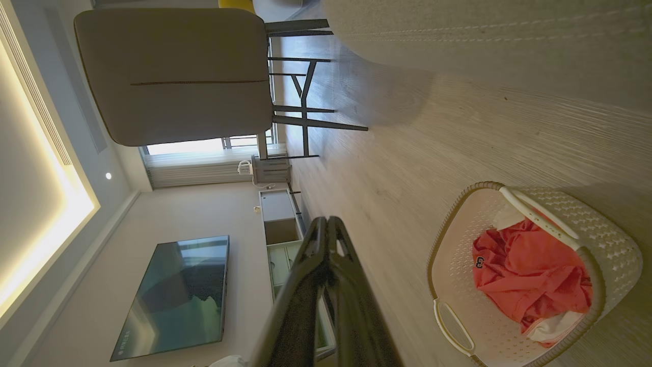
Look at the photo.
(1) Quick one: the surface at 434,267 or the television located at 173,290, which is farther out from the camera?
Solution: The television located at 173,290
(2) Find which of the surface at 254,283 and the surface at 551,105 lies farther from the camera.
Solution: The surface at 254,283
(3) Report the depth value at the surface at 203,104.
Solution: Roughly 83.8 cm
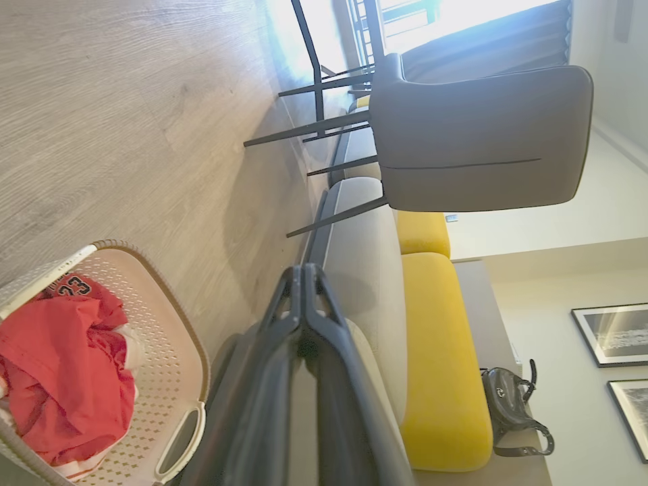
(4) Quick one: the surface at 612,91 or the red garment located at 63,378, which is farther out from the camera?
Solution: The surface at 612,91
(5) Find which of the surface at 275,258 and the surface at 471,362 lies farther from the camera.
Solution: The surface at 471,362
(6) Report the depth value at the surface at 481,302.
Solution: Roughly 227.0 cm
